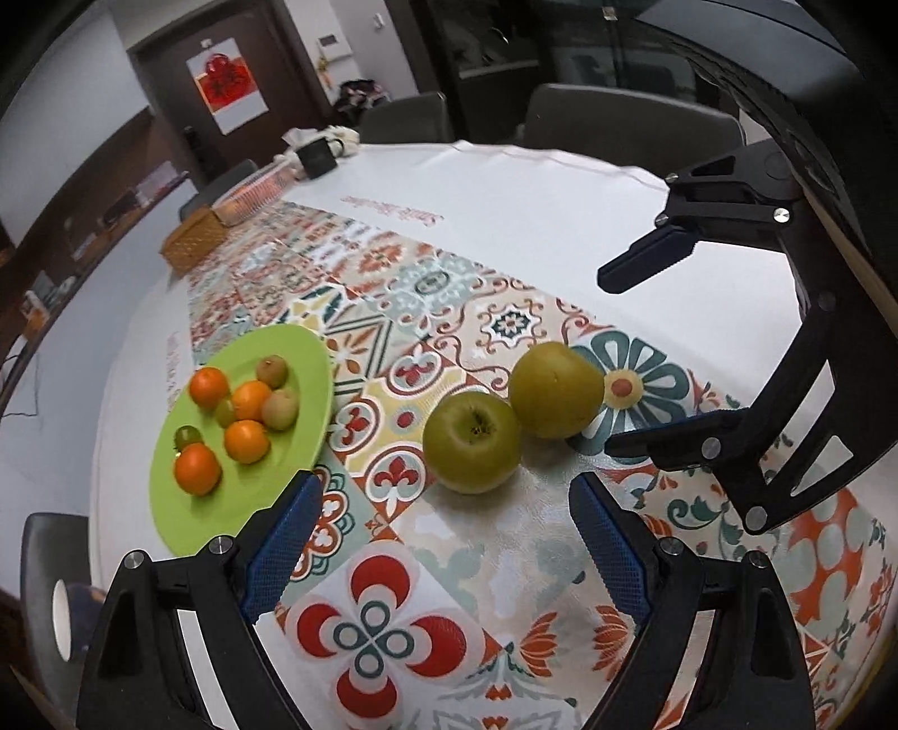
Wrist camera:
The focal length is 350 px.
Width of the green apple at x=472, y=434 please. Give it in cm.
4.5 cm.
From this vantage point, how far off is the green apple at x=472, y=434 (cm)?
15.2 cm.
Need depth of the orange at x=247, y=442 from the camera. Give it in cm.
20.8 cm.
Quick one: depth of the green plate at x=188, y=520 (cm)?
19.9 cm.
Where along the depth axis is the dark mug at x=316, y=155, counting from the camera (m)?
0.669 m.
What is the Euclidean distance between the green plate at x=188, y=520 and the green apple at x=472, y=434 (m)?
0.233 m.
